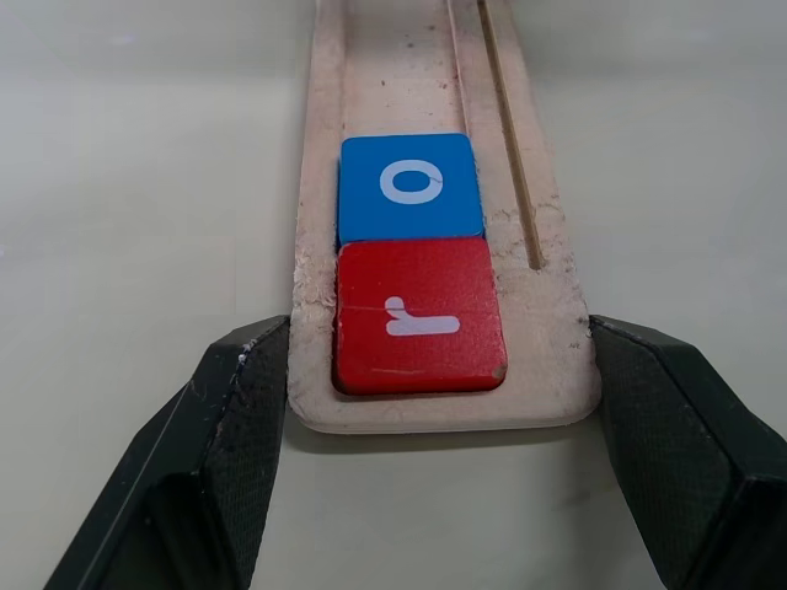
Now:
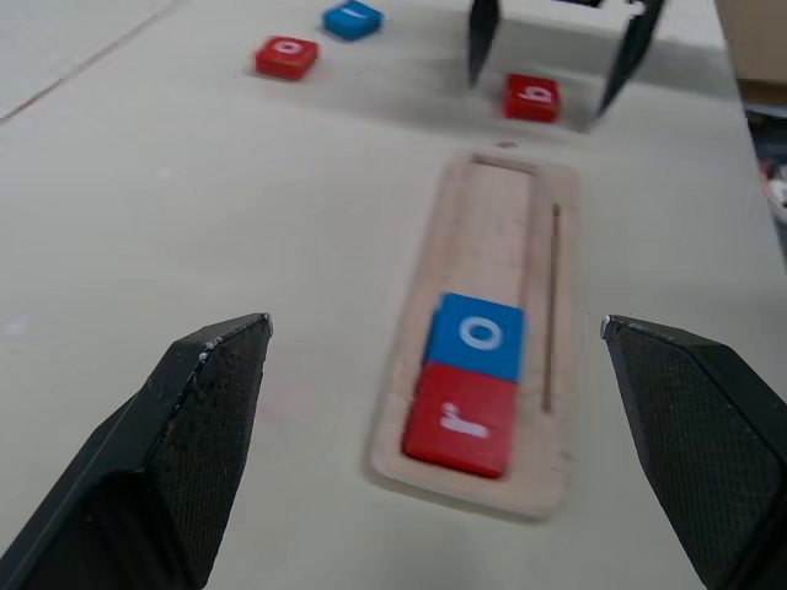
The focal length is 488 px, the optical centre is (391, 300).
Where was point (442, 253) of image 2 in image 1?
[330, 90]
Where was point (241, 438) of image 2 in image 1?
on the gripper
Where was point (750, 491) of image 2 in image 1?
on the gripper
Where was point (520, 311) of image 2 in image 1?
[461, 136]
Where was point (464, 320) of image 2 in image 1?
[383, 170]
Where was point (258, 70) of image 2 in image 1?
out of view
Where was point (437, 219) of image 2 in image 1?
[313, 47]
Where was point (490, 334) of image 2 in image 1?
[425, 180]
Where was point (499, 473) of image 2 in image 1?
[494, 379]
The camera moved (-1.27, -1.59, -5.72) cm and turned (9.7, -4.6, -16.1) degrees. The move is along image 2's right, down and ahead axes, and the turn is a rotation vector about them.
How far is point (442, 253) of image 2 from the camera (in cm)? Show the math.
In image 1: (330, 90)
Lens distortion: small
Without the rotation = (330, 90) rotated by (-9.7, 4.6, 16.1) degrees = (417, 179)
Shift in y = 179 - 253 = -74 px
Pixels from centre = 179 - 300 = -121 px
Depth = (focal length * move down - pixels from centre * move ahead) / shift = (488 * (-1.59) - (-121) * (-5.72)) / (-74) = (-775.92 - 692.12) / (-74) = -1468.04 / (-74) = 19.8 cm
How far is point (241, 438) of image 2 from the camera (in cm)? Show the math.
In image 1: it moves with the camera, so can't triangulate
Depth by eye ~ 8.6 cm
